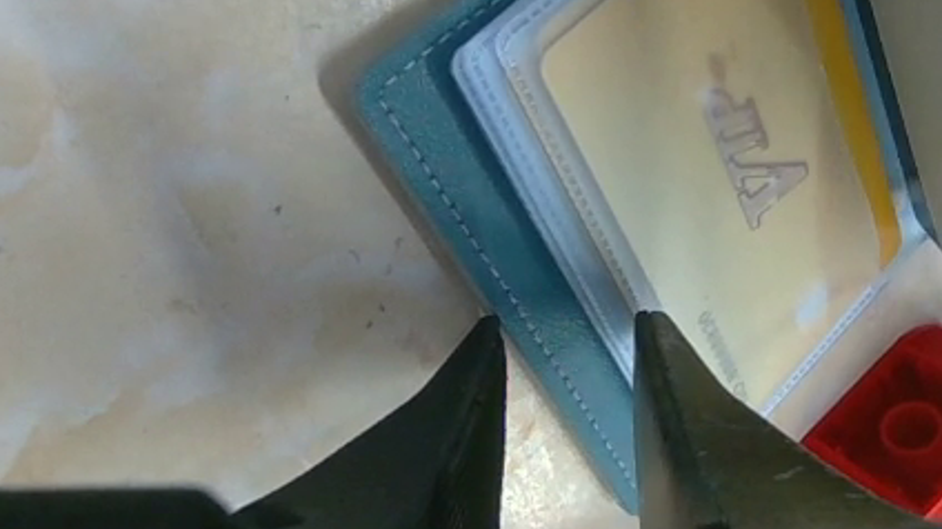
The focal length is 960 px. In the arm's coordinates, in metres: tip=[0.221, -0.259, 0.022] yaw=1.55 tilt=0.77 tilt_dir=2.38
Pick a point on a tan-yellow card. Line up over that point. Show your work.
Tan-yellow card: at (694, 87)
Where the gripper would land: (572, 334)
Gap right in the picture: about 0.018 m
Gap up in the picture: about 0.037 m
Picture right, in the arm's axes = (cos(yaw), sin(yaw)) = (cos(1.55), sin(1.55)) = (0.021, 1.000)
Picture up, in the arm's axes = (-sin(yaw), cos(yaw)) = (-1.000, 0.021)
Move = gap right * picture right + gap up * picture up = 0.018 * (0.021, 1.000) + 0.037 * (-1.000, 0.021) = (-0.037, 0.019) m
New position = tip + move = (0.221, -0.259) + (-0.037, 0.019) = (0.184, -0.240) m
Distance to move = sqrt((-0.037)^2 + 0.019^2) = 0.042 m
Lined up to begin with (within 0.02 m)? 0.042 >= 0.02, so no
